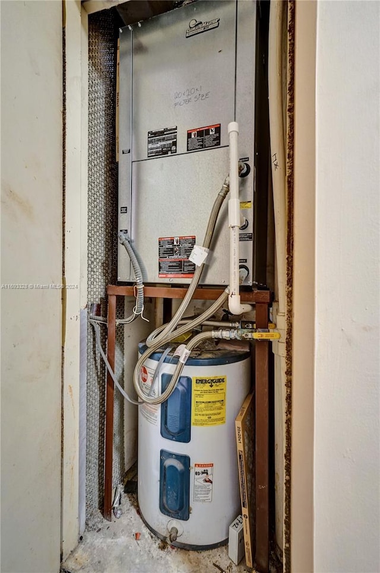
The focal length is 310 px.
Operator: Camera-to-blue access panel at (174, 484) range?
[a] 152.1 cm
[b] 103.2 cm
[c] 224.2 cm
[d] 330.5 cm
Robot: b
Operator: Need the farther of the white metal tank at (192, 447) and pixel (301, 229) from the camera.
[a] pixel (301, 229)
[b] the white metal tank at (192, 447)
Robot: b
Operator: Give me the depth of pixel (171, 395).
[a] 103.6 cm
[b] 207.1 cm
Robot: a
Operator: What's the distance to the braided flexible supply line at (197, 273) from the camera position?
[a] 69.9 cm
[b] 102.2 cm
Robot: b
